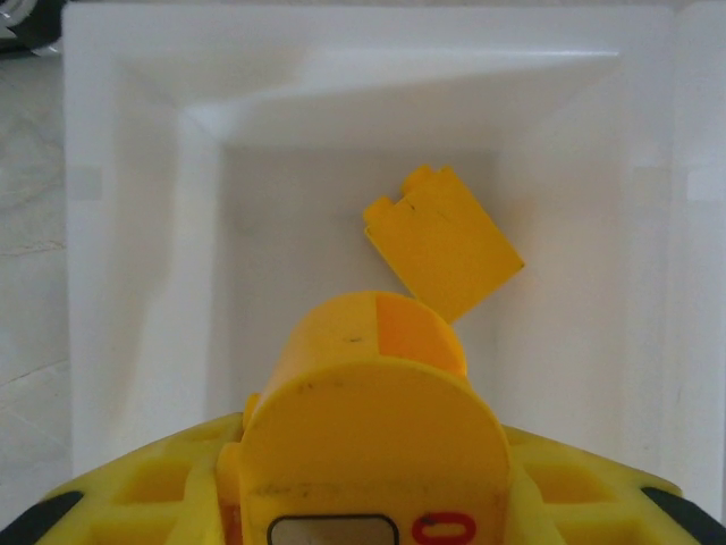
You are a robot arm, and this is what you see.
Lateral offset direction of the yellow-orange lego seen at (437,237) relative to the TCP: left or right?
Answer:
right
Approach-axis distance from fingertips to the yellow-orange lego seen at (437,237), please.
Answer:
about 5.3 centimeters
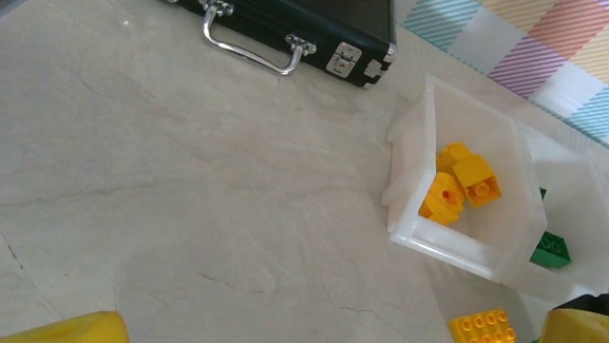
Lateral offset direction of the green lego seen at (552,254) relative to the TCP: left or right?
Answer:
right
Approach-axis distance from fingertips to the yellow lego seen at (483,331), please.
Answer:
about 19.8 centimeters
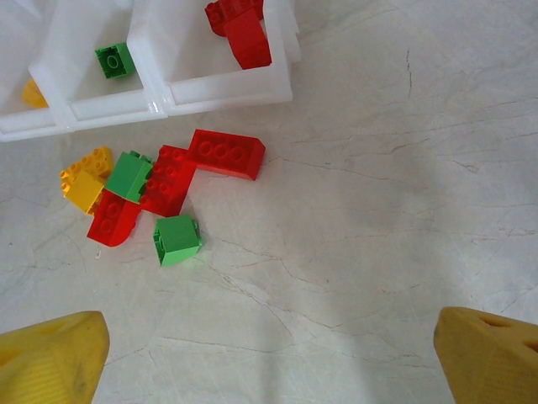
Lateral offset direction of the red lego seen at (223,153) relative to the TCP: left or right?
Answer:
left
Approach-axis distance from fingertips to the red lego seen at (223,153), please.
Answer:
about 20.4 centimeters
